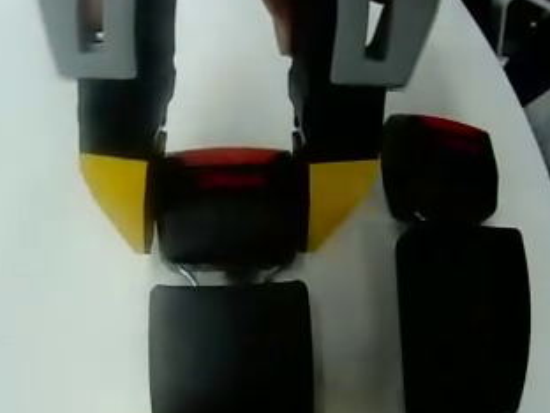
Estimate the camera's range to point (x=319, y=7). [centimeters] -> 8.4 cm
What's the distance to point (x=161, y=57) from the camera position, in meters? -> 0.095 m
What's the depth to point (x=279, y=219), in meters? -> 0.121 m
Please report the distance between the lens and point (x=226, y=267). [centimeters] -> 12.6 cm
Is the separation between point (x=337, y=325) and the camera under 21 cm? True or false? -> true
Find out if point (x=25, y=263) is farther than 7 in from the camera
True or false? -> false
